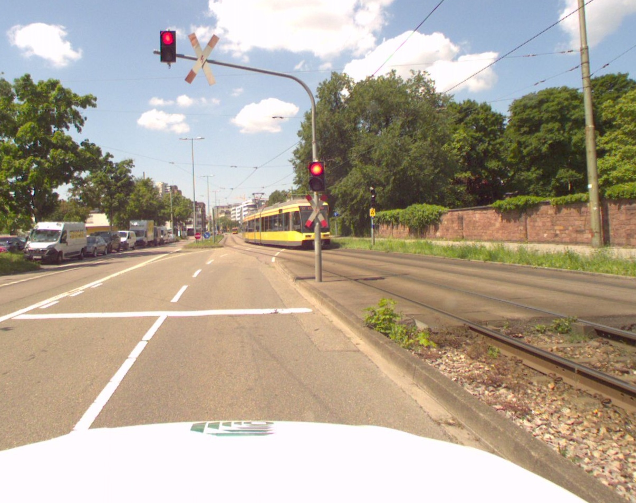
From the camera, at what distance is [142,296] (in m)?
11.5

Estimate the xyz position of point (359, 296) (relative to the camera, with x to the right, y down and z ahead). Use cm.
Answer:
(68, 85, 1018)

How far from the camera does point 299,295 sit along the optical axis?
1146 cm

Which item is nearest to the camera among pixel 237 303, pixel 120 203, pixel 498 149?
pixel 237 303

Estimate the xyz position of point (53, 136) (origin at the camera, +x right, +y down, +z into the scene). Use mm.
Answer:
(-17824, -7588, 31440)

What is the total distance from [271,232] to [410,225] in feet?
35.6

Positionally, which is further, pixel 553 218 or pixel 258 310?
pixel 553 218

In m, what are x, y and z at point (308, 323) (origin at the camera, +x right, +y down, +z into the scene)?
(-0.23, 1.13, 8.37)

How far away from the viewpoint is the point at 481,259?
18575mm

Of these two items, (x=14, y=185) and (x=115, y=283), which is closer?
(x=115, y=283)

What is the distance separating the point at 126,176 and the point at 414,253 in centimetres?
3925

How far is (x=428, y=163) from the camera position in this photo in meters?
52.6

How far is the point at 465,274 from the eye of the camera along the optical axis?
1446cm

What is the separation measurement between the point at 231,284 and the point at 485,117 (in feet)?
247

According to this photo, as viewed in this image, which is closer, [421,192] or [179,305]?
[179,305]

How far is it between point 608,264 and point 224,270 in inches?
454

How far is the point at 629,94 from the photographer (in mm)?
75547

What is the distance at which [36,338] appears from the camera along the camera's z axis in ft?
22.3

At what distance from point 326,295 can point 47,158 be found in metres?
31.0

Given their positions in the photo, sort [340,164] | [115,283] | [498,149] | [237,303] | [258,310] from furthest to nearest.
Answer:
[498,149]
[340,164]
[115,283]
[237,303]
[258,310]

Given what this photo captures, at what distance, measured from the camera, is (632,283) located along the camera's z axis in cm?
1167

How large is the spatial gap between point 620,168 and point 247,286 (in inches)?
2912

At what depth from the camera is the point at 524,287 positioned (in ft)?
36.9
